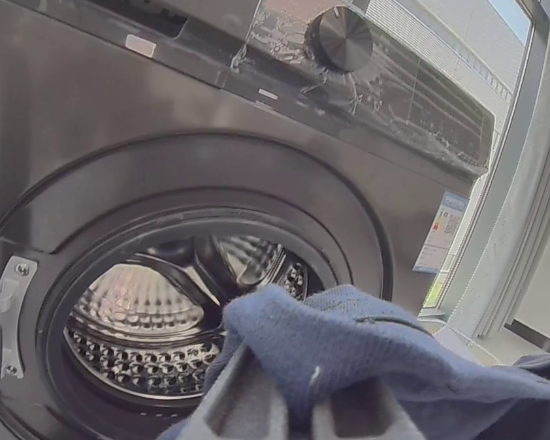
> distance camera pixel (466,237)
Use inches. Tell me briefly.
About 77.1 in from the camera.
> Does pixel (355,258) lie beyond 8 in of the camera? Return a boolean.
True
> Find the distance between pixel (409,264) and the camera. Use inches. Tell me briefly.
16.5 in.
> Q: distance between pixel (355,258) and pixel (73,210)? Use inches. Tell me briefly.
Just about 11.3 in.
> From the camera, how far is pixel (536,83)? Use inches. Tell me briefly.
Looks like 64.0 in.
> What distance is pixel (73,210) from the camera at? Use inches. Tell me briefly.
About 9.8 in from the camera.
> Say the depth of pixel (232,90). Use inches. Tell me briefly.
9.8 in from the camera.
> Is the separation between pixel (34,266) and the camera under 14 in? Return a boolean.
True
